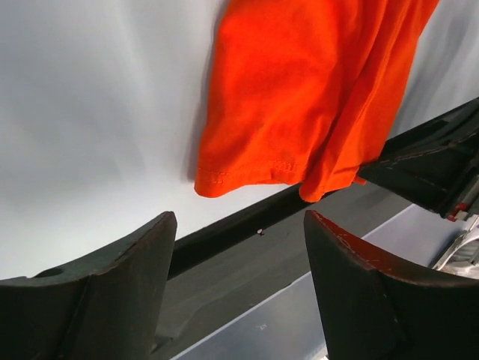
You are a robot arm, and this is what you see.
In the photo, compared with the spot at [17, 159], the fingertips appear lower.
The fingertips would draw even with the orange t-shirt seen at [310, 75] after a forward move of 8.2 centimeters.
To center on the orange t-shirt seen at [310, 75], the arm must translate right.
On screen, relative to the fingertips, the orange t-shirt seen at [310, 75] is higher.
